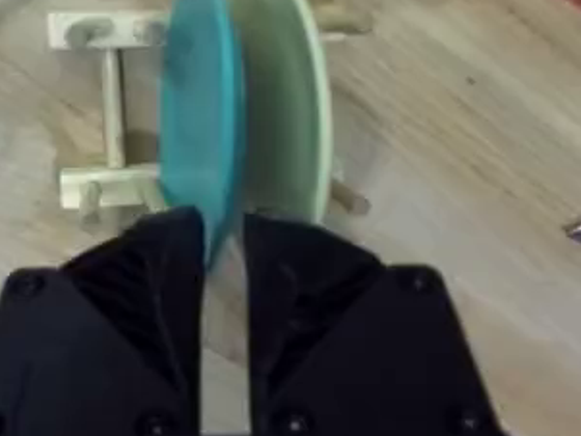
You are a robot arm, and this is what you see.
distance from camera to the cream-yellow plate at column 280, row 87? The cream-yellow plate at column 280, row 87 sits about 22.9cm away.
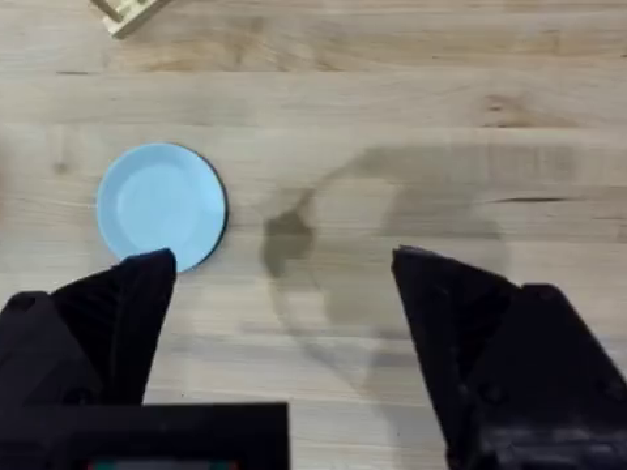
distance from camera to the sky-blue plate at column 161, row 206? The sky-blue plate at column 161, row 206 sits about 40.8cm away.
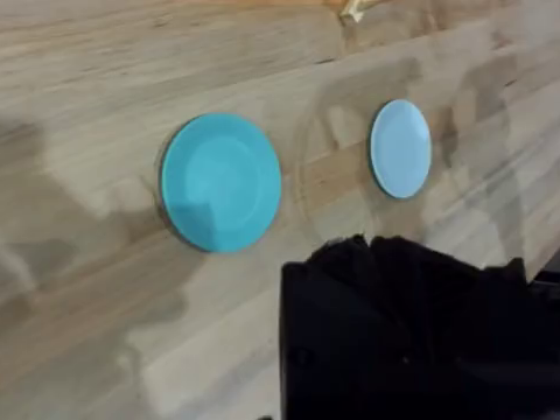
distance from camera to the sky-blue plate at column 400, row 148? The sky-blue plate at column 400, row 148 sits about 50.6cm away.
